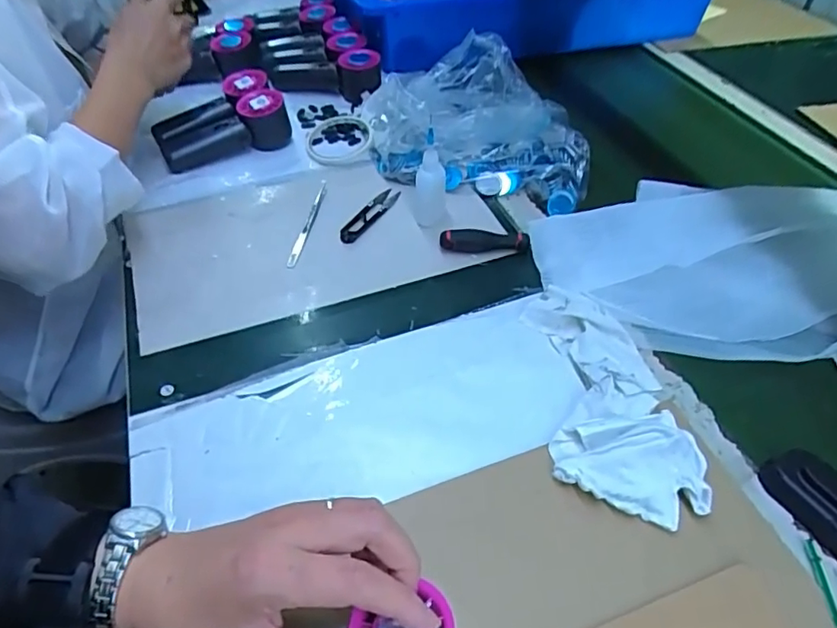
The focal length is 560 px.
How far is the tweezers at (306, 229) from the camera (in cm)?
61.0
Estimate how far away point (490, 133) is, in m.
0.63
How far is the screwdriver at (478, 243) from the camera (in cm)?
58.0
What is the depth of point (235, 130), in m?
0.67
